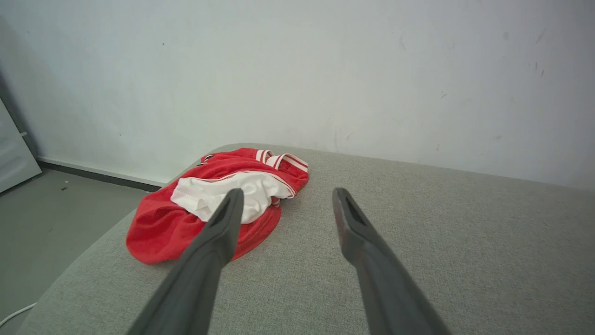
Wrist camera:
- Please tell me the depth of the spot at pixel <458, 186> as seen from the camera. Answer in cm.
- Somewhere near 39.6 cm.
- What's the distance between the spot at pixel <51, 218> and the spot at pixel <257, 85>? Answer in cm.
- Roughly 100.2 cm.
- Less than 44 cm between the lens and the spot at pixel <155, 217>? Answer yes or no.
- Yes
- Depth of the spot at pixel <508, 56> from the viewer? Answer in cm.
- It's 46.5 cm away.
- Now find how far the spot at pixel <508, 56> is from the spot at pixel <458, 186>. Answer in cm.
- Around 32.1 cm.
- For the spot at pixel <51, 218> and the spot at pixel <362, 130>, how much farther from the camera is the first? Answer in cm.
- That's about 24.5 cm.
